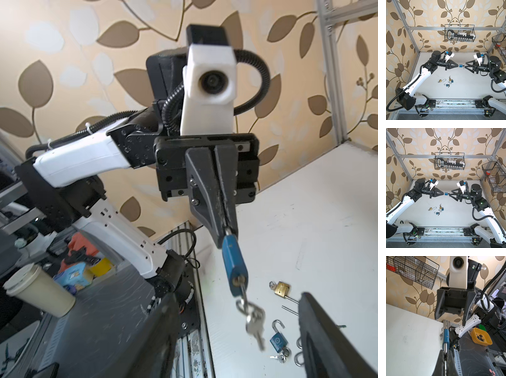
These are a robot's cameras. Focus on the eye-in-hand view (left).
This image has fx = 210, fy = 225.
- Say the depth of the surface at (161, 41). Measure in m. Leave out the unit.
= 0.631
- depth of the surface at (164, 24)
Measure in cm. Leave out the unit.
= 61.4
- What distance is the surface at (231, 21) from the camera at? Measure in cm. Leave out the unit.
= 61.4
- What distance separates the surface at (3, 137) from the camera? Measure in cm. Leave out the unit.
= 72.2
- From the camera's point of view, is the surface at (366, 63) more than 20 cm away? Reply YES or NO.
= YES
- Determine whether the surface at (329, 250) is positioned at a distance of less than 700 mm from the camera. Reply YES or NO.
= YES
